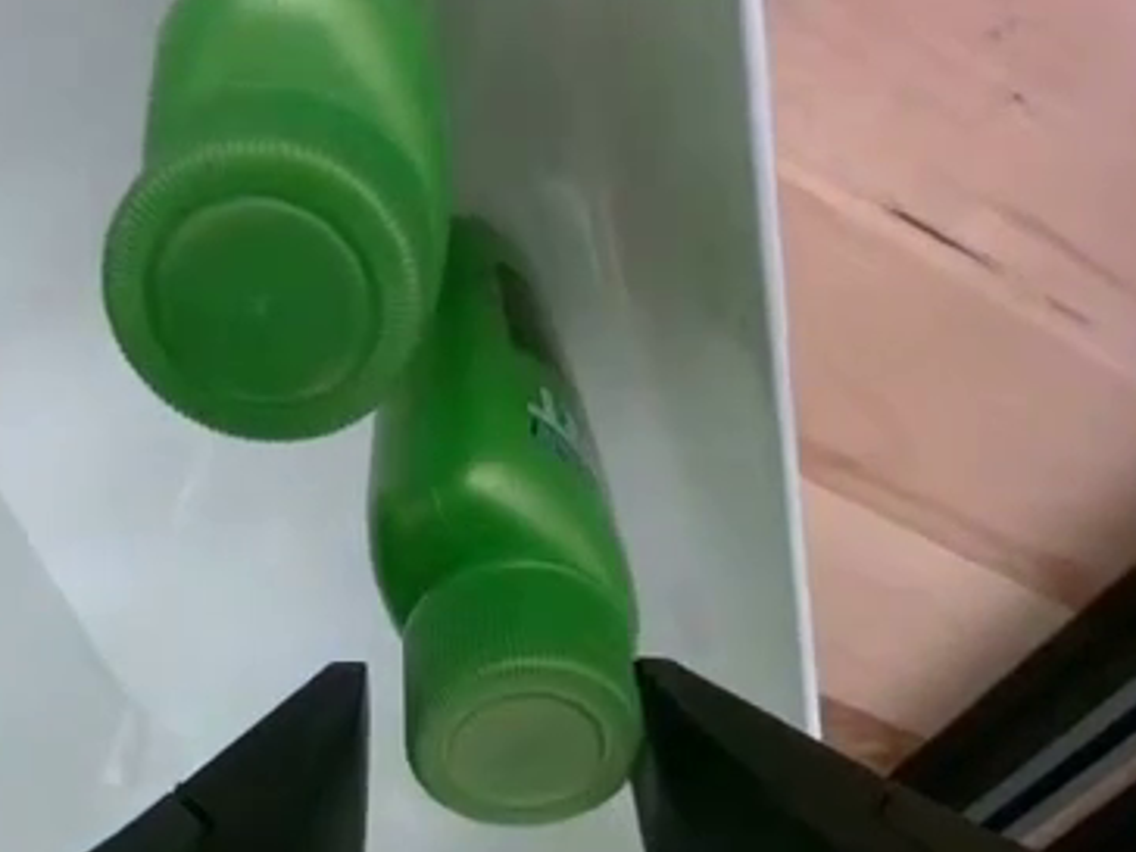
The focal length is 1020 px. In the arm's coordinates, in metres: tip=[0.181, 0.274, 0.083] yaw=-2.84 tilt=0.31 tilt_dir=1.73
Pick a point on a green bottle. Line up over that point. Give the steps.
Green bottle: pixel (491, 550)
Spot straight below the gripper: (519, 716)
Gap right in the image ≈ -0.004 m
Gap up in the image ≈ 0.022 m
Image right, in the arm's axes = (cos(yaw), sin(yaw)) = (cos(-2.84), sin(-2.84)) = (-0.955, -0.297)
Image up, in the arm's axes = (-sin(yaw), cos(yaw)) = (0.297, -0.955)
Move = gap right * image right + gap up * image up = -0.004 * (-0.955, -0.297) + 0.022 * (0.297, -0.955) = (0.010, -0.020) m
Goal = tip + move = (0.181, 0.274) + (0.010, -0.020) = (0.191, 0.254) m
Length of the move = sqrt(0.010^2 + (-0.020)^2) = 0.022 m
Already lined up (within 0.02 m)? 0.022 >= 0.02, so no
